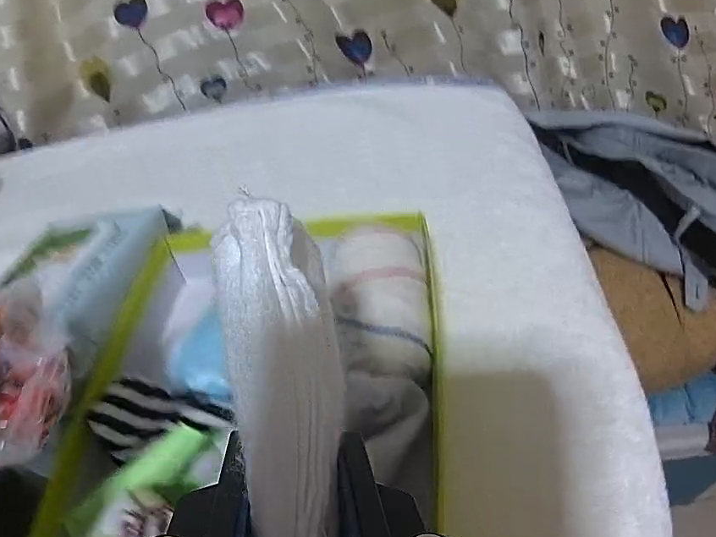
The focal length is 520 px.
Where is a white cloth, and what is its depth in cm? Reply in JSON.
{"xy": [281, 347], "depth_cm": 10.6}
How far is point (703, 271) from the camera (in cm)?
40.4
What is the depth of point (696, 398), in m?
0.469
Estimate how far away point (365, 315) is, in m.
0.201
